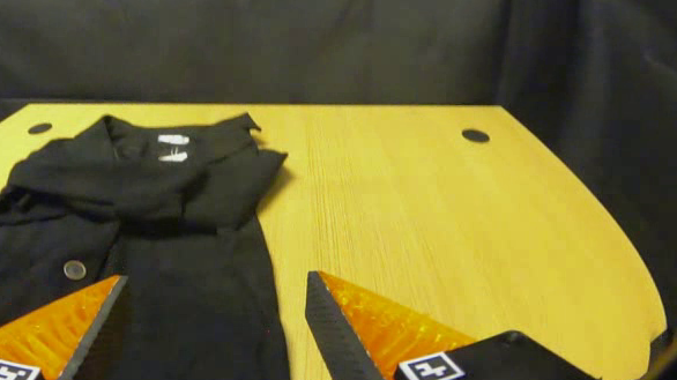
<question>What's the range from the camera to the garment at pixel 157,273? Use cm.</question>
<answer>32.2cm</answer>
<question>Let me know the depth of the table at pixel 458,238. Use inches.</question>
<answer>17.0in</answer>
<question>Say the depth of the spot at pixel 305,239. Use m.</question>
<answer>0.406m</answer>
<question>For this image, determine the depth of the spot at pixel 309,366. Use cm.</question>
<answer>26.9cm</answer>
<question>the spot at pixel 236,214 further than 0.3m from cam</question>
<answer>yes</answer>
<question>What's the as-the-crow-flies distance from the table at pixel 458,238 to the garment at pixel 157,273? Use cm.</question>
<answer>32.7cm</answer>
